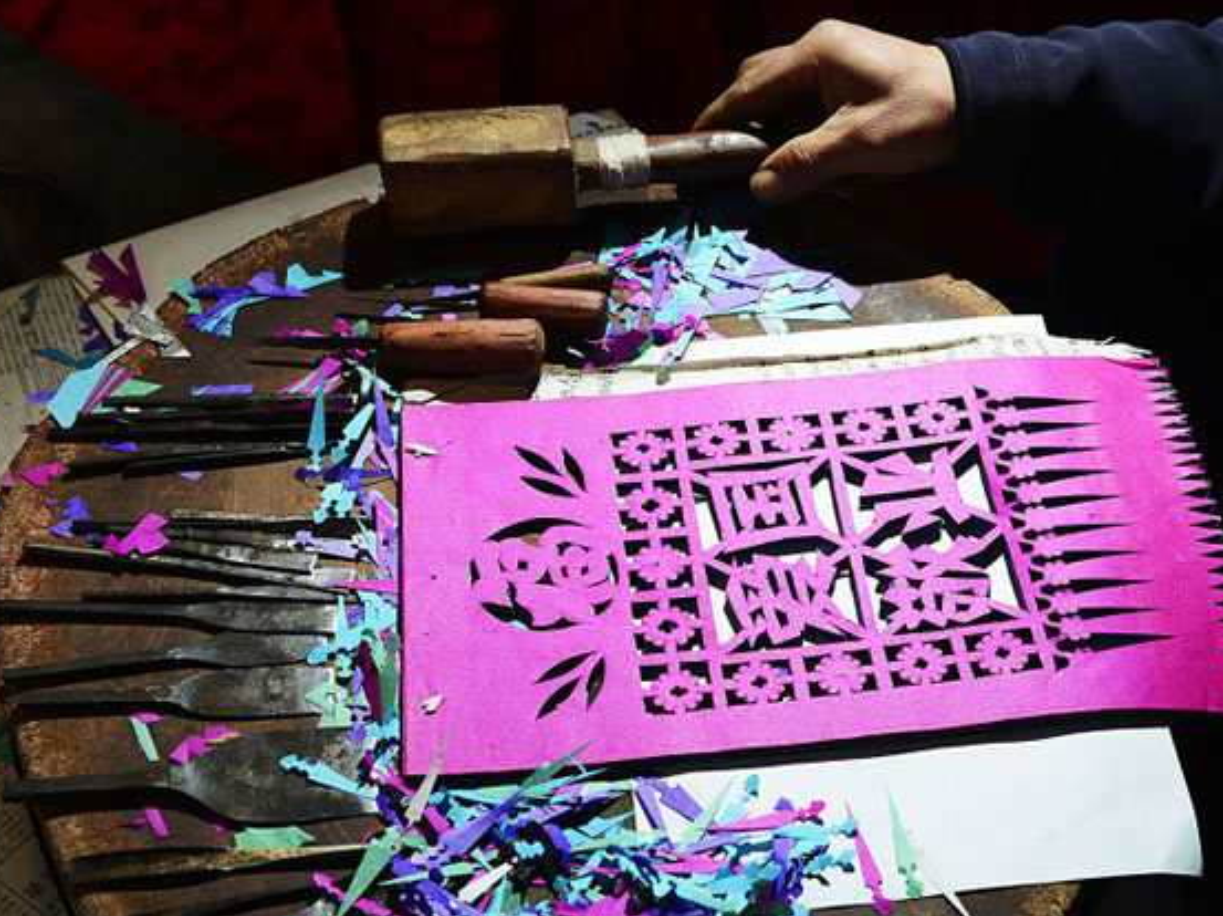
Estimate the camera's range to the wooden mallet near [531, 167]. I need it in centimeters. Tell me briefly.
90.9 cm from the camera.
Width of the wooden mallet near [531, 167] please. I need it in centimeters. Tell me briefly.
About 5.4 cm, judging by the image.
How much distance separates the camera from the pink paper cut? I need it in centimeters. Tell me briefly.
It's about 82.5 cm away.
Length of the pink paper cut (longest side)? I need it in centimeters. Tell me briefly.
Best guess, 33.3 cm.
How far away from the viewer does the metal chisel near [235, 779] sit? I need it in centimeters. Tell me briefly.
75.6 cm from the camera.
Please estimate how far the metal chisel near [235, 779] lies from the wooden mallet near [531, 167]. I need it in centimeters. Tell me briefly.
I'd say 31.5 cm.
